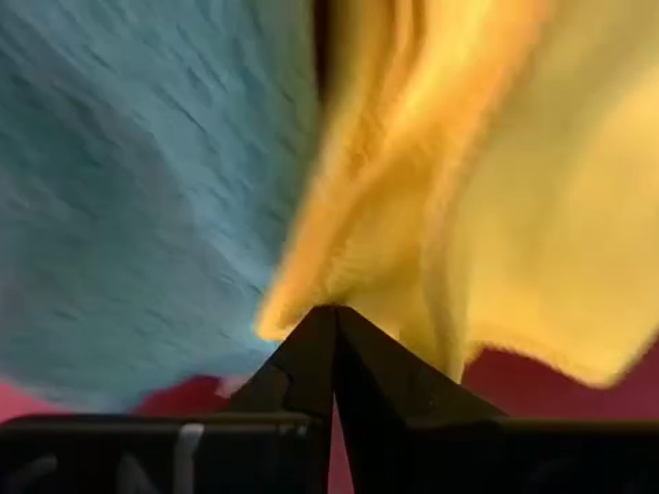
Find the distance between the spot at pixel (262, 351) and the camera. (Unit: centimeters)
12.9 cm
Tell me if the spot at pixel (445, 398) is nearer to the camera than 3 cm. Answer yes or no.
no
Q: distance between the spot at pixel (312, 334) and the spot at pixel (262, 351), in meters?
0.047 m
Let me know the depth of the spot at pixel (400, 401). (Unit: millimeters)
63 mm
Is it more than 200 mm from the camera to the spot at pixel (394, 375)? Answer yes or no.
no
